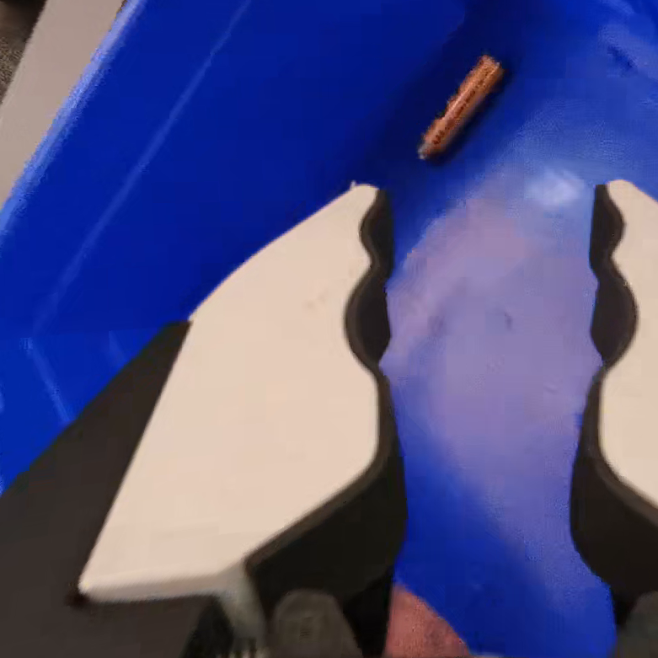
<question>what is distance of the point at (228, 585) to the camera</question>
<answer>~69 millimetres</answer>
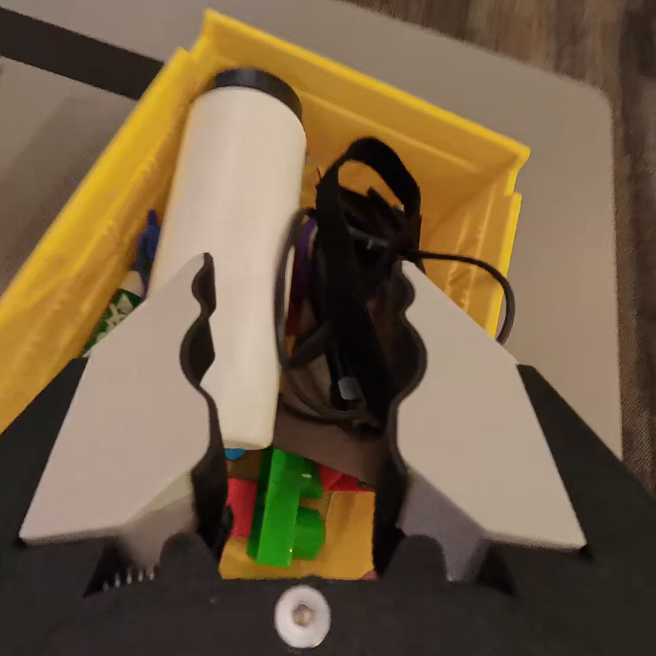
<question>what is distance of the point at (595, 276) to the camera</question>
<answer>~394 millimetres</answer>
